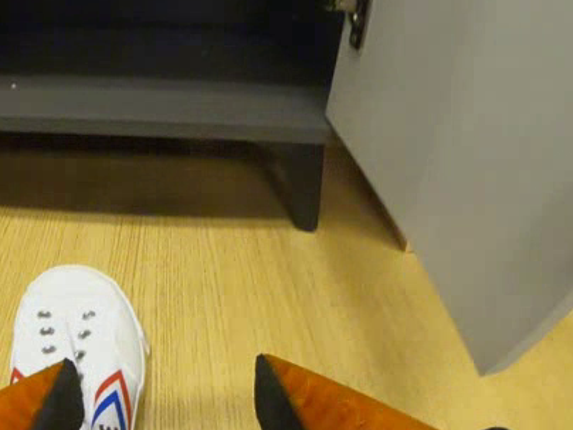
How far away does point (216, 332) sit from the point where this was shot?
roughly 0.331 meters
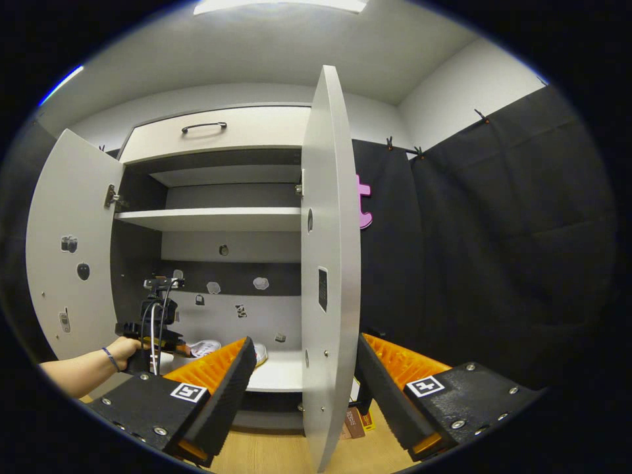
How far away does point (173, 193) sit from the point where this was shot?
roughly 0.625 meters
